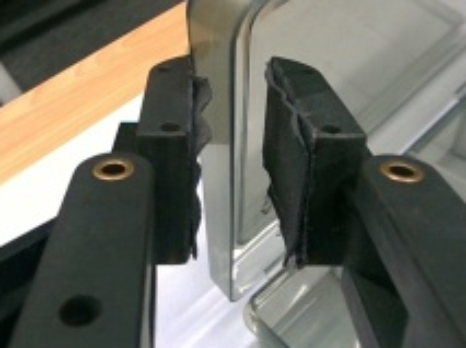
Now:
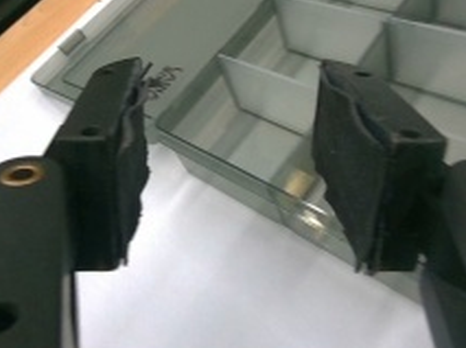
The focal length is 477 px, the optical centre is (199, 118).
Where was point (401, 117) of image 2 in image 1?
on the gripper
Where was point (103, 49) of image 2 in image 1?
hidden
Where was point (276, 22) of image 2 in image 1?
hidden
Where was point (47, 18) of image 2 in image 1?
[103, 72]
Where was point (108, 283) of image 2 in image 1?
out of view
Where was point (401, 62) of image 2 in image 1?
out of view
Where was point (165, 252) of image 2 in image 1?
out of view
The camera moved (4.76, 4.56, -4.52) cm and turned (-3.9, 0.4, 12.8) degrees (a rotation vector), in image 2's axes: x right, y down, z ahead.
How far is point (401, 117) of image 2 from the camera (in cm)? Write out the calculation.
Match in image 1: it moves with the camera, so can't triangulate
Depth by eye ~ 8.5 cm
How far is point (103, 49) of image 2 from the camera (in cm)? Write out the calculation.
Match in image 1: hidden, so can't triangulate
Depth by eye ~ 32.6 cm
